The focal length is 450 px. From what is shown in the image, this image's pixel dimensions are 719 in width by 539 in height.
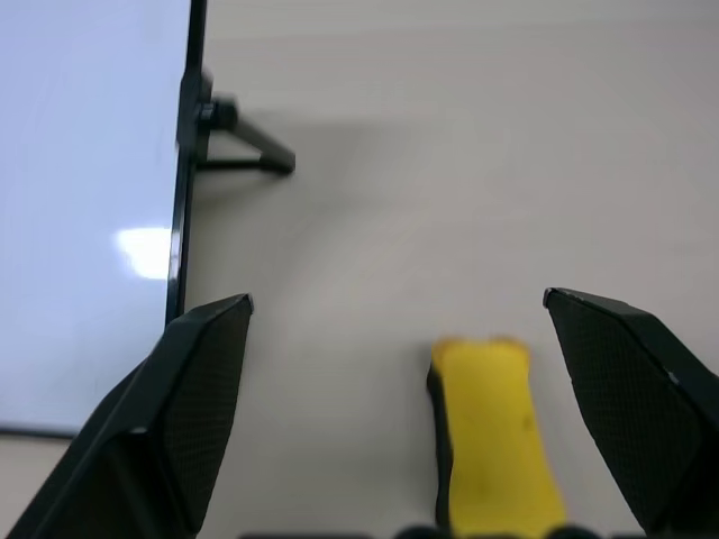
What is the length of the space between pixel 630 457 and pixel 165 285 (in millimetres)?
165

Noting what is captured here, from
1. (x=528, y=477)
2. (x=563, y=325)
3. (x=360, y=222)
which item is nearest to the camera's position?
(x=563, y=325)

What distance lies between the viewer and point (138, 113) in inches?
7.49

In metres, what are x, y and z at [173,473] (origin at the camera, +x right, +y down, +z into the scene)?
(-0.026, 0.029, 0.062)

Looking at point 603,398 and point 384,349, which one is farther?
point 384,349

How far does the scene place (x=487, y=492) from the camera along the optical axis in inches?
6.78

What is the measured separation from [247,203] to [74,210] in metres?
0.092

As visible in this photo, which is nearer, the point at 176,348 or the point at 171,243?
the point at 176,348

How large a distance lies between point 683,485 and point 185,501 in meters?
0.073

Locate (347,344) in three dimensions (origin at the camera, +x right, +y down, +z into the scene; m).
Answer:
(-0.003, 0.036, 0.216)

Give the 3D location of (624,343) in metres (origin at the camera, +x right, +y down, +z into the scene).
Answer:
(0.045, 0.012, 0.073)

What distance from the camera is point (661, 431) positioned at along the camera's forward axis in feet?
0.220

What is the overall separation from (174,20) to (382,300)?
0.527 feet

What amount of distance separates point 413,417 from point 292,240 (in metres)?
0.111

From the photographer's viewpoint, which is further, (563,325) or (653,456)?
(563,325)

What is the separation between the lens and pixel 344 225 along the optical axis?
0.250 meters

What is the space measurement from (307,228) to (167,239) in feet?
0.270

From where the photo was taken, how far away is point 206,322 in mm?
76

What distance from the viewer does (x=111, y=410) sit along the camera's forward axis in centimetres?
6.2

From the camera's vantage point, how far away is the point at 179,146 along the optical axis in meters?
0.182

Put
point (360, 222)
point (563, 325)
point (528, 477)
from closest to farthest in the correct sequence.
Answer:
point (563, 325)
point (528, 477)
point (360, 222)

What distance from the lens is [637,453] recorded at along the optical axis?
73 millimetres

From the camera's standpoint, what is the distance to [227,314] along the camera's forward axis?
8.4 centimetres
